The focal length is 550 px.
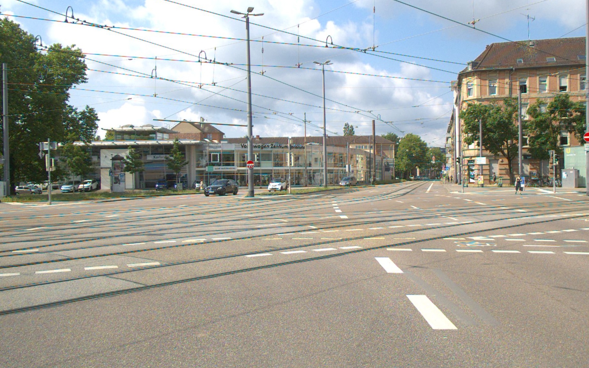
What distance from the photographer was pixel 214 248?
451 inches

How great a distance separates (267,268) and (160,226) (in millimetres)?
9067

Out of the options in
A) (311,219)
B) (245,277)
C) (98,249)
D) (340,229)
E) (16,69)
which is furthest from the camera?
(16,69)

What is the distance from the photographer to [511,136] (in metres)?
66.6

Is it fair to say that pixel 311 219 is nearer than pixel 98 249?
No

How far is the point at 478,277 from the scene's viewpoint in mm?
7939

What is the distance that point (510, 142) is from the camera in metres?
75.4

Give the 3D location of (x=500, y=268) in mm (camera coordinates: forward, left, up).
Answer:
(8771, -3338, -1298)

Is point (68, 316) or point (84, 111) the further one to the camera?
point (84, 111)

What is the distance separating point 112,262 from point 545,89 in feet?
250

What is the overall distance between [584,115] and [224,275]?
68.7 m

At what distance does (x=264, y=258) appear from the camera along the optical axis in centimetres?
989

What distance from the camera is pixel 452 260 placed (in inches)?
372

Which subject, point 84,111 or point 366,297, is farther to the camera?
point 84,111

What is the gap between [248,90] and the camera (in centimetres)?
4246

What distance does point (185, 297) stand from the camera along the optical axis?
269 inches

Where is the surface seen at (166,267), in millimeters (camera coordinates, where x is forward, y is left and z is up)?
(9217, 2139, -1329)

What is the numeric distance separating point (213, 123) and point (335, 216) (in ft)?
83.2

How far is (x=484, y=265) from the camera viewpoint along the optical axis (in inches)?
355

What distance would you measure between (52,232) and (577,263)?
14.0 m

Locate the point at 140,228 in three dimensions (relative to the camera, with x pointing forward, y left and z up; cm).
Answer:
(1666, 465, -128)

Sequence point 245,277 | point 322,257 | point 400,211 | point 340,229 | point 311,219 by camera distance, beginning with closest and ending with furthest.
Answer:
point 245,277 → point 322,257 → point 340,229 → point 311,219 → point 400,211

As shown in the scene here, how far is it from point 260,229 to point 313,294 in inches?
339
